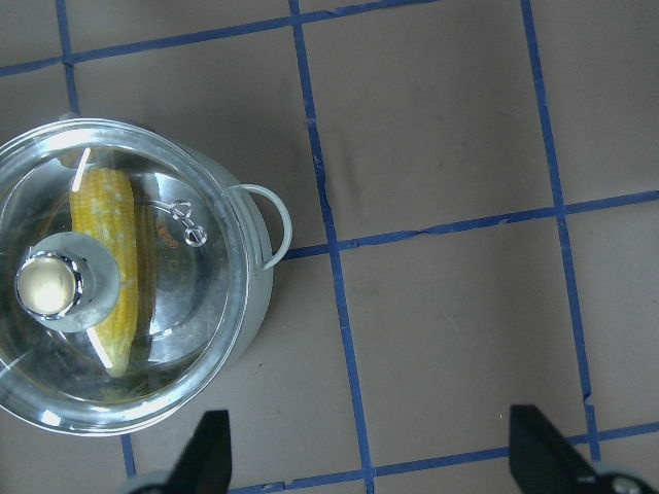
The remaining forward travel before the fingers are even with the lid @ [149, 326] is 11 inches.
The lateral offset of the lid @ [149, 326] from the gripper fingertips is 7 inches to the left.
For pointing at the round knob @ [46, 285], the required shift in the wrist image is up.
